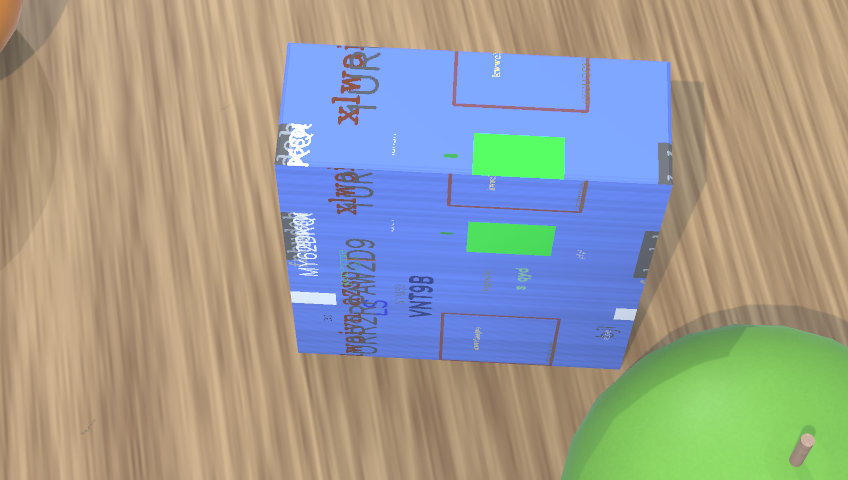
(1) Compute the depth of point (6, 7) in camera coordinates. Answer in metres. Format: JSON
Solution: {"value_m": 0.410}
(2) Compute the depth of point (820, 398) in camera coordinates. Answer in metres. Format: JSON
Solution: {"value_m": 0.318}
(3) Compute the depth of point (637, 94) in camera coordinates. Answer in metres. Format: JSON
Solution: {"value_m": 0.331}
